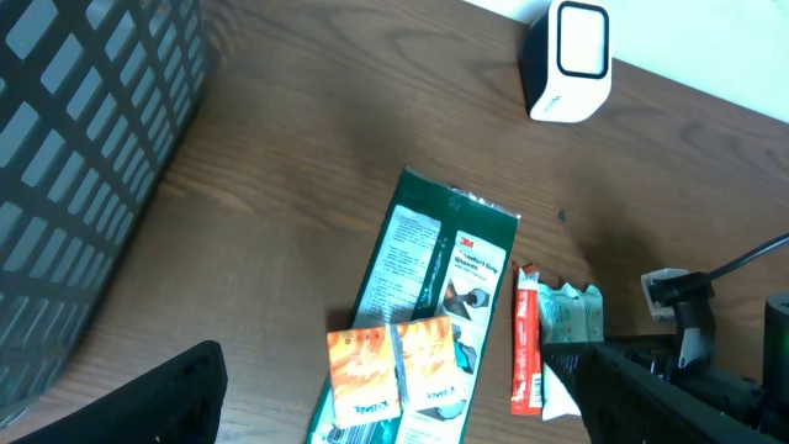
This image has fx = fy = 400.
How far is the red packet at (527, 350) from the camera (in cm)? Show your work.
Real size ~ 14.8 cm
Edges: (527, 267), (527, 415)
Size in pixels = 415 - 267 = 148 px
Depth = focal length * real size / size in pixels = 400 * 14.8 / 148 = 40.0 cm
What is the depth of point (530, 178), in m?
0.479
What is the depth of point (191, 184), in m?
0.377
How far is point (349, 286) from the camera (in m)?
0.387
